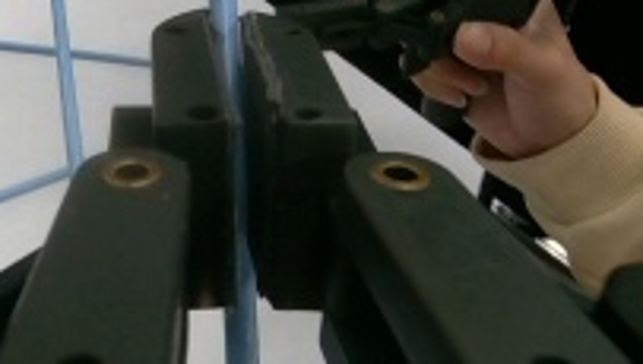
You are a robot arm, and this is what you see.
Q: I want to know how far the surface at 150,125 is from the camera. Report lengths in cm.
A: Around 9.3 cm.
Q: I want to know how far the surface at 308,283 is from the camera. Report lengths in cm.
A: Around 9.6 cm.
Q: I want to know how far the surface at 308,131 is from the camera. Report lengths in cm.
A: Around 8.7 cm.
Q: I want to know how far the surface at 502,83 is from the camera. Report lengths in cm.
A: Around 36.8 cm.
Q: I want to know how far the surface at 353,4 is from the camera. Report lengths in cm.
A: Around 31.8 cm.
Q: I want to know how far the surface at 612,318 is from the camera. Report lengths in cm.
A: Around 6.8 cm.
